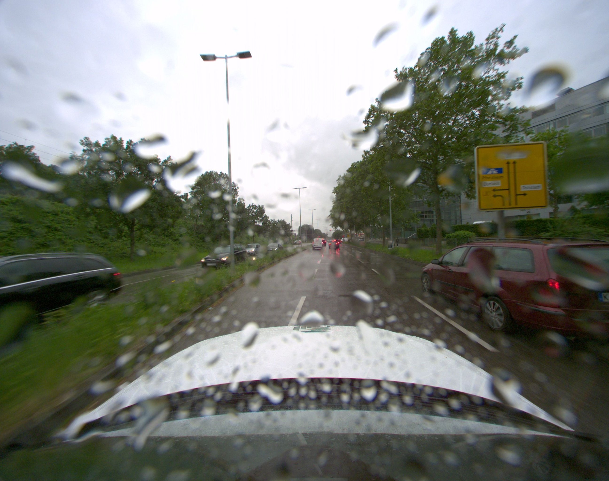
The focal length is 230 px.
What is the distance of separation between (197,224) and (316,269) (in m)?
41.4

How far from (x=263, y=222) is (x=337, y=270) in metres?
40.2

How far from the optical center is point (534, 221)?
85.0 ft

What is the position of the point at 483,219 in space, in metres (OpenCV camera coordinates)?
(39.83, -4.46, 51.90)

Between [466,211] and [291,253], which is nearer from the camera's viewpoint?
[466,211]

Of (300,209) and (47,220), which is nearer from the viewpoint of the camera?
(47,220)

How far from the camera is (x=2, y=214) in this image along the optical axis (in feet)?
58.2

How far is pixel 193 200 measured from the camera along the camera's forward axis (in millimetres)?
38339

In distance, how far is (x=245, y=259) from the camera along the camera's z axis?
1337 cm

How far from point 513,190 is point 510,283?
27.2 ft

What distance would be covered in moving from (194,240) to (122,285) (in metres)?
34.0

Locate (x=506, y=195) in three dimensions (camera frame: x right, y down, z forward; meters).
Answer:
(8.03, -1.76, 9.24)

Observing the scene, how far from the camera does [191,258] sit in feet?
71.5

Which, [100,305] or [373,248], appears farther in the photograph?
[373,248]

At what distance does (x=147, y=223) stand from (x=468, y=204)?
86.9 ft

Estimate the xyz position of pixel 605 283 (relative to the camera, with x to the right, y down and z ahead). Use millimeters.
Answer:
(3201, 468, 2461)

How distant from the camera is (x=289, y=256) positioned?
21.3 meters

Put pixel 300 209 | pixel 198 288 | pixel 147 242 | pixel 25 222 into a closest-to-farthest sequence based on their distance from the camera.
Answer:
pixel 198 288, pixel 25 222, pixel 147 242, pixel 300 209

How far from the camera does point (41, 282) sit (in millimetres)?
4091

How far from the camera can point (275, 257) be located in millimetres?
16099

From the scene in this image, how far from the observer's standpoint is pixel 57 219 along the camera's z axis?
69.3 ft

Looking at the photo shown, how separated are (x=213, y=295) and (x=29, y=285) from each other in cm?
318

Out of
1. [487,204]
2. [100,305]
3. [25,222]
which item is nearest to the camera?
[100,305]
